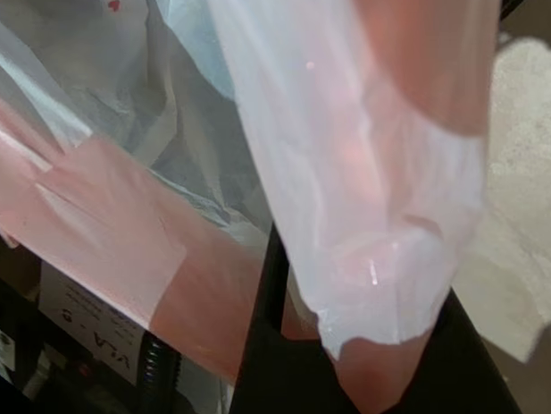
distance camera the spot at pixel column 37, row 281
Use centimetres. No need to be exact.
Answer:
40
Is distance camera to the spot at pixel column 120, row 383 smaller than 91 centimetres? Yes or no?
Answer:
yes
What's the 3D distance the spot at pixel column 43, row 387 to the spot at pixel column 37, row 281? Use centimetres. No need to be exact.
Answer:
11
How far away from the viewer does the spot at pixel column 138, row 402 sit? Use centimetres. No need to be exact.
Answer:
39
